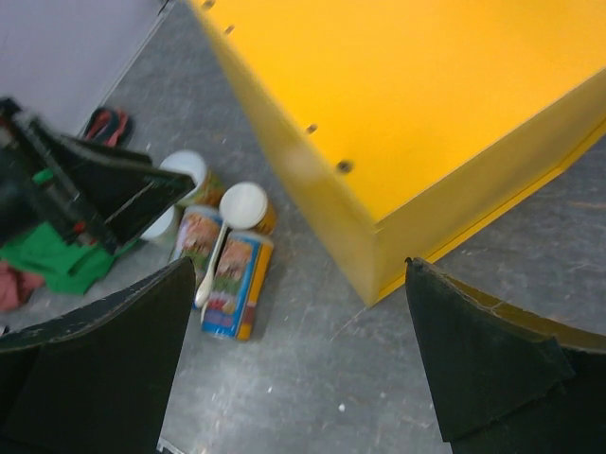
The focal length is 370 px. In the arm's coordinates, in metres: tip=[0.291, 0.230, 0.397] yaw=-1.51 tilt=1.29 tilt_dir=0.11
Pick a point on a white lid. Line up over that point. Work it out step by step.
White lid: pixel (242, 207)
Going straight down, the gripper lands at: (347, 347)
Offset right in the picture: about -0.130 m
Offset up in the picture: about 0.180 m
Picture right, in the arm's axes = (cos(yaw), sin(yaw)) = (cos(-1.51), sin(-1.51)) = (0.061, -0.998)
Picture up, in the arm's axes = (-sin(yaw), cos(yaw)) = (0.998, 0.061)
Move = offset right * picture right + offset up * picture up = -0.130 * (0.061, -0.998) + 0.180 * (0.998, 0.061) = (0.172, 0.141) m
Target = tip + move = (0.291, 0.230) + (0.172, 0.141) = (0.463, 0.371) m
Distance to move = sqrt(0.172^2 + 0.141^2) = 0.222 m
Lined up before moving (within 0.02 m)? 0.222 >= 0.02, so no
